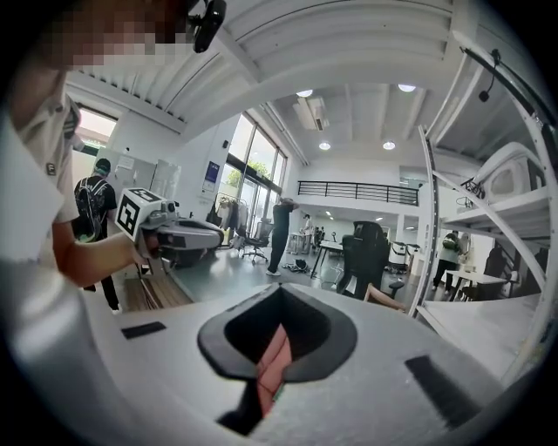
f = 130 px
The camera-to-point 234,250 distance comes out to four hundred one centimetres.
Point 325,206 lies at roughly six hundred thirty-nine centimetres from the camera.
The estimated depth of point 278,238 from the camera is two hundred forty-one centimetres.
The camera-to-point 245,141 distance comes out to three hundred ninety centimetres.
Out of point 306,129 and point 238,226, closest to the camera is point 238,226.
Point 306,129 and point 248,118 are two hundred ninety-three centimetres apart.
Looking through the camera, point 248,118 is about three hundred seventy-five centimetres away.
